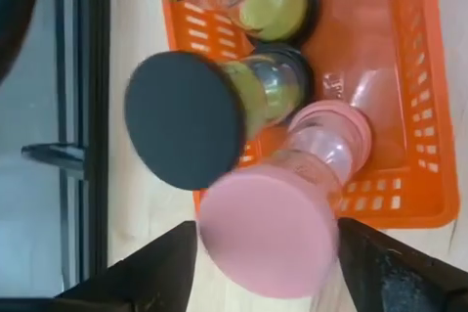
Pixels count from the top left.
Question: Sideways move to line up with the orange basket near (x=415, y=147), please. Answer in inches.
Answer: 2.9 inches to the right

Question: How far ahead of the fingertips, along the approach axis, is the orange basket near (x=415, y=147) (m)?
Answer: 0.050 metres

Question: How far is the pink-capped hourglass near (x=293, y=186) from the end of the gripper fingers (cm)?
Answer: 2.6 centimetres

